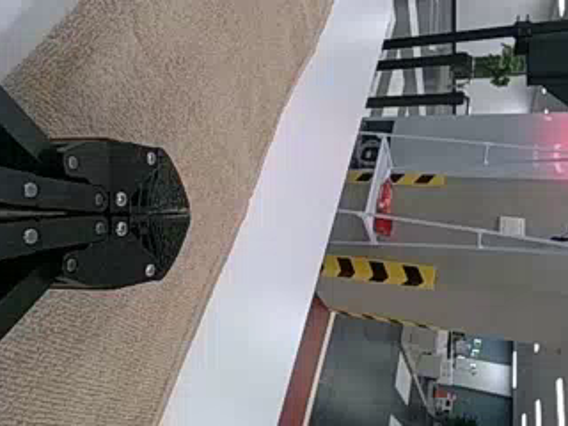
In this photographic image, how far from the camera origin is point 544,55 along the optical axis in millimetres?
1627

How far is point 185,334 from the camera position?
0.263 m

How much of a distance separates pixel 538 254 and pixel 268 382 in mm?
1894

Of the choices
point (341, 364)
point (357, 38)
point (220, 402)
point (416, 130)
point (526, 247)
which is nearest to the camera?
point (220, 402)

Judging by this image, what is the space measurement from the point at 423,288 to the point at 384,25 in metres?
1.639

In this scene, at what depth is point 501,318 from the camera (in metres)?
2.071

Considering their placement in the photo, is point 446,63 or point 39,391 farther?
point 446,63

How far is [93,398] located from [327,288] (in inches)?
92.79

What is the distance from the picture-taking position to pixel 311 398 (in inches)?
109.30

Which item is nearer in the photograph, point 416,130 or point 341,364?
point 416,130

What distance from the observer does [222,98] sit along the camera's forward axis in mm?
280

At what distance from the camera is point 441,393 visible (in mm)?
12236

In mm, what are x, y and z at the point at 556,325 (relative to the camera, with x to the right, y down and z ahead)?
(1474, 612, 1952)

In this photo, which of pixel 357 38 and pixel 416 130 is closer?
pixel 357 38

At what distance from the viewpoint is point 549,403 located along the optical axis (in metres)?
7.248

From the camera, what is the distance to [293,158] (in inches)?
16.06

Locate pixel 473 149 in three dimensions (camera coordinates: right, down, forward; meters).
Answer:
(1.141, -0.381, 2.226)

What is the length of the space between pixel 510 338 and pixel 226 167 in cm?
258.9

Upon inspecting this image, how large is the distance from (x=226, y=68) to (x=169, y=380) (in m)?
0.214

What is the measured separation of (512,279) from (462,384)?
41.698 feet

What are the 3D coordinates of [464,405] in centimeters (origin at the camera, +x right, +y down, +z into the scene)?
(602.0, 644.7, 1234.2)

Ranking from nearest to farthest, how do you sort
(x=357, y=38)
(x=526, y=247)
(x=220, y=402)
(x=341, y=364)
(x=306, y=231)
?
(x=220, y=402) → (x=306, y=231) → (x=357, y=38) → (x=526, y=247) → (x=341, y=364)

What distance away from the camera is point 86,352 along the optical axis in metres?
0.205
